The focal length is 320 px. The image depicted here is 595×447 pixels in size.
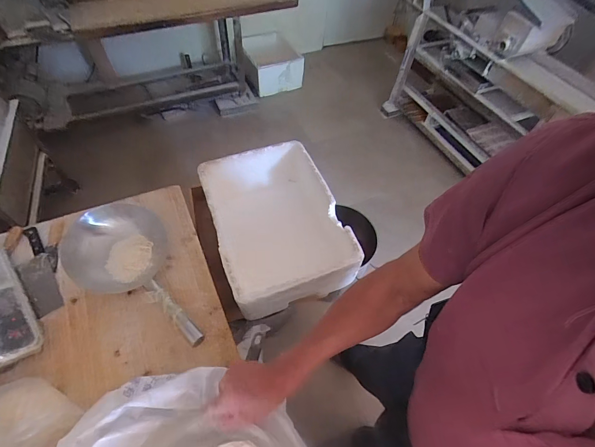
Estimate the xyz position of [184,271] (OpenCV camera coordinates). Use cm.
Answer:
(-30.6, 12.9, 85.4)

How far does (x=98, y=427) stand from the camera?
0.48 meters

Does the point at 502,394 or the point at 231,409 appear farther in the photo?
the point at 231,409

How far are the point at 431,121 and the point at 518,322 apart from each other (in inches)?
94.54

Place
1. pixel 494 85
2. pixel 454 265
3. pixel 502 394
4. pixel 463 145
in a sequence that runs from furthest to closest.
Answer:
1. pixel 463 145
2. pixel 494 85
3. pixel 454 265
4. pixel 502 394

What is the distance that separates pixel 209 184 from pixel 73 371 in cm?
58.8

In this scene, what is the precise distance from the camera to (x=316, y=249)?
1058 mm

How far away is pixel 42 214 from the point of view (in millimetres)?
1723

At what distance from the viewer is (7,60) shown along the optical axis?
1.63 m

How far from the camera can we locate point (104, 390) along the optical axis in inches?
26.88

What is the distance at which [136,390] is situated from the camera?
0.64m

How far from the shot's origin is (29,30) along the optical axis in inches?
59.20

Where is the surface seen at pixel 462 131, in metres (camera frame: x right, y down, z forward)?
(1.133, -0.629, 2.172)

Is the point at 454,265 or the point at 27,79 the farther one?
the point at 27,79

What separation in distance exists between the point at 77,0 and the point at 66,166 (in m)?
0.84

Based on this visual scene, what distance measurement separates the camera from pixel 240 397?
1.529 feet

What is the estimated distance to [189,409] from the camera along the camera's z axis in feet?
1.79

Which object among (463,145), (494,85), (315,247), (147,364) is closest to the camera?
(147,364)

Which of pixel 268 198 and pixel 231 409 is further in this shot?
pixel 268 198

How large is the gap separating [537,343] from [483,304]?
5.9cm

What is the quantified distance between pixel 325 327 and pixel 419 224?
65.99 inches

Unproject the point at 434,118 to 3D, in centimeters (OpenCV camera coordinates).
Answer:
(101.6, -78.0, 235.2)

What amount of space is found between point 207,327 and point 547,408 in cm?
69.3
